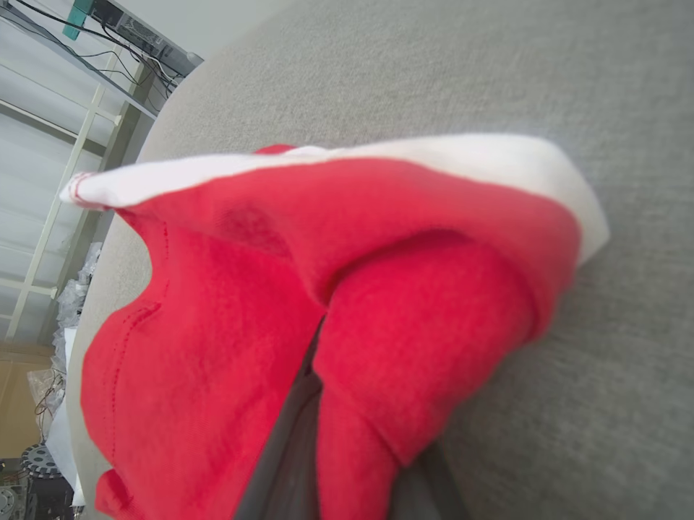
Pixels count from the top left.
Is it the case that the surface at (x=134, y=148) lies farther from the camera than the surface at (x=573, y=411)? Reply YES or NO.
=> YES
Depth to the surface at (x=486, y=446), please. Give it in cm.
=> approximately 7.4 centimeters
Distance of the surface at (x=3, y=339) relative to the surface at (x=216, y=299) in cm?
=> approximately 239.2 centimeters
